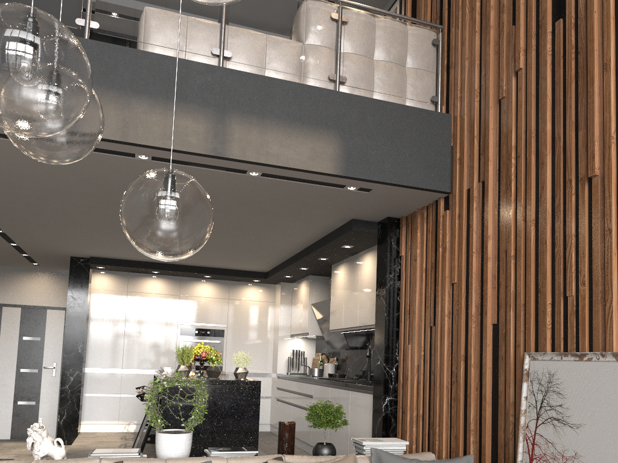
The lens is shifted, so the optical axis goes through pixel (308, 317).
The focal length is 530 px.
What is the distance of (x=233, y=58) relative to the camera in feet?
11.7

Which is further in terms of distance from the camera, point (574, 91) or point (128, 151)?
point (128, 151)

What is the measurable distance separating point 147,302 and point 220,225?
121 inches

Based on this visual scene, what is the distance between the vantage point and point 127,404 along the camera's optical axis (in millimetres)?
7571

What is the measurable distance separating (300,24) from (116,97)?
56.1 inches

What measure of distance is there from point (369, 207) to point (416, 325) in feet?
3.46

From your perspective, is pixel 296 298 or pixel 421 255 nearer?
pixel 421 255

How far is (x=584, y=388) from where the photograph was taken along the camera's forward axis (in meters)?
2.61

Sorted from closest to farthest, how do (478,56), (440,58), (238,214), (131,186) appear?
(131,186)
(478,56)
(440,58)
(238,214)

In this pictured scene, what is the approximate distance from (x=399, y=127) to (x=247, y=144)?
1.14m

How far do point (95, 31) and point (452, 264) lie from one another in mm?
2801

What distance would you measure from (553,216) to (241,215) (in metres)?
2.71

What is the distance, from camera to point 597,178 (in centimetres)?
266

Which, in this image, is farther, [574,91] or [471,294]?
[471,294]

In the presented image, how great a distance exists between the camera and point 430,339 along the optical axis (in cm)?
410

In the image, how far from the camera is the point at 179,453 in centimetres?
306

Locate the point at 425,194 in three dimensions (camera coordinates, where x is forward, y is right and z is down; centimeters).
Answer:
(399, 88, -93)

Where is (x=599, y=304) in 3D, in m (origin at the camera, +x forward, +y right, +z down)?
(2.60, 1.43, -0.06)

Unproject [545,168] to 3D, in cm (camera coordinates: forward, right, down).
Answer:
(299, 134, -84)

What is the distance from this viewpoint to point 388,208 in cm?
440

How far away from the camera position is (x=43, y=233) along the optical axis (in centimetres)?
580

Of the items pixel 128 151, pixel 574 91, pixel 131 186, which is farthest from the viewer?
pixel 128 151

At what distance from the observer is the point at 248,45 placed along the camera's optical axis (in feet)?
11.8
